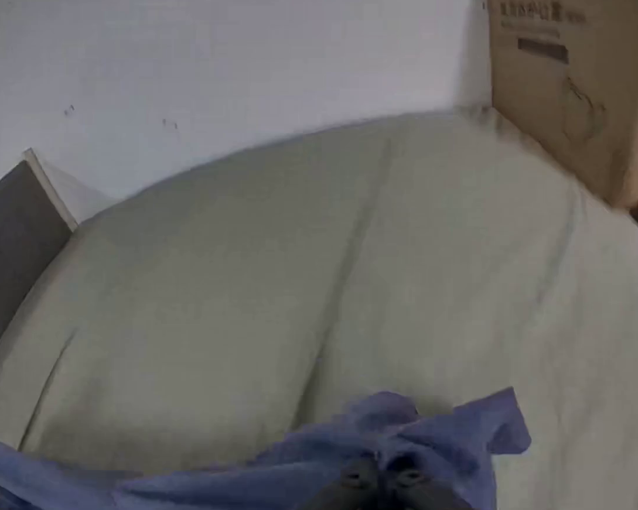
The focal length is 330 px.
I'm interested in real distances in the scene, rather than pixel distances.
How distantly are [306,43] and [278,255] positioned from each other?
2.167ft

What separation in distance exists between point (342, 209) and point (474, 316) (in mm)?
277

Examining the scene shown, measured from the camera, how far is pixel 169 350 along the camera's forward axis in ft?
1.240

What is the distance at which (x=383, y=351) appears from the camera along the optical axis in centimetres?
28.8

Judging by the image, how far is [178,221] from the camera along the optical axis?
0.691 metres

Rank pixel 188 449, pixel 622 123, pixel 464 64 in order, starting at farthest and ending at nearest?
pixel 464 64 → pixel 622 123 → pixel 188 449

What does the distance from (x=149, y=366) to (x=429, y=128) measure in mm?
736

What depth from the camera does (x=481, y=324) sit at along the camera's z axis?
0.280 m

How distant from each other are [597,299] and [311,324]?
305mm

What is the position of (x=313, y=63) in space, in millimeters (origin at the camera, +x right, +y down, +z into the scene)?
(-35, -523, 830)

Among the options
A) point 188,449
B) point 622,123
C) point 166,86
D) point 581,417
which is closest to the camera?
point 581,417

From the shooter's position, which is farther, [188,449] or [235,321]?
[235,321]

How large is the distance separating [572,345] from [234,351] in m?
0.339

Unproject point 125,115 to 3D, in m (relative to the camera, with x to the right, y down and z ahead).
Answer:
(-0.620, -0.462, 0.916)

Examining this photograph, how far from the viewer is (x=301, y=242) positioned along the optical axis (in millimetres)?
467

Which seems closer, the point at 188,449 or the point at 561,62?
the point at 188,449

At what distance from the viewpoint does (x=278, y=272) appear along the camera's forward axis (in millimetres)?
427

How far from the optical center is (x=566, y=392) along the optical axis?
0.201 metres

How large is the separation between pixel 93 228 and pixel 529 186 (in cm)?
119.4

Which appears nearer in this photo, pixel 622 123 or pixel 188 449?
pixel 188 449

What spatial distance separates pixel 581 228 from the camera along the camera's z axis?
34.7 centimetres

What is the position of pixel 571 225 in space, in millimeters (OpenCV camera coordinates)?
(328, -56, 356)

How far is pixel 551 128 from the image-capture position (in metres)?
0.526
